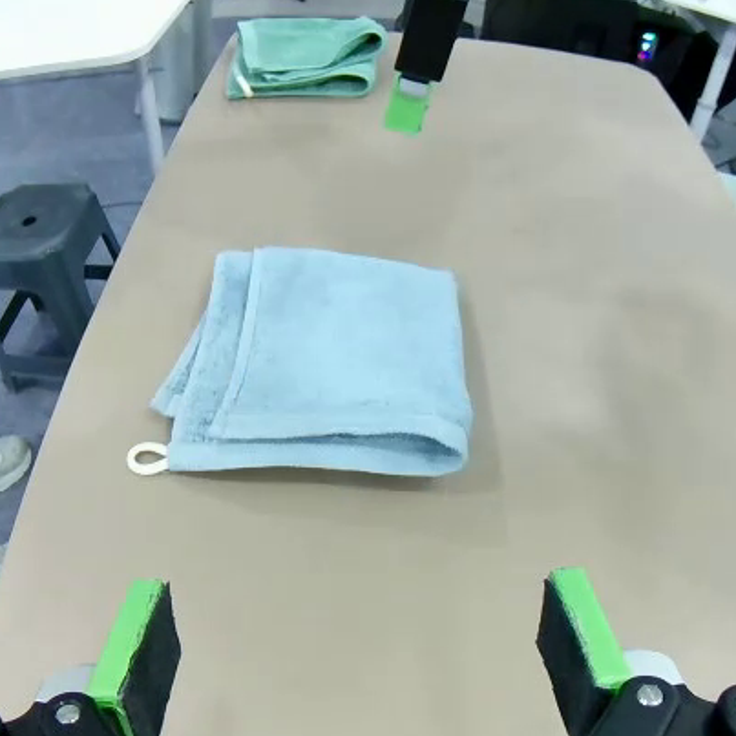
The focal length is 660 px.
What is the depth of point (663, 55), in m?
1.726
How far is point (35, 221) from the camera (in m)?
1.274
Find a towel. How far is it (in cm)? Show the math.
Pixel: (320, 360)
Edges: (179, 358), (462, 365)
Size in the image = √((462 - 179)² + (365 - 358)²) = 283 px
Physical size ≈ 19.5 cm
Distance = focal length · physical size / size in the image = 660 · 19.5 / 283 = 45.5 cm
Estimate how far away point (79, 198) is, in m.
1.320
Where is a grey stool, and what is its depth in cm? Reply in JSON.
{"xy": [28, 247], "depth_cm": 121.9}
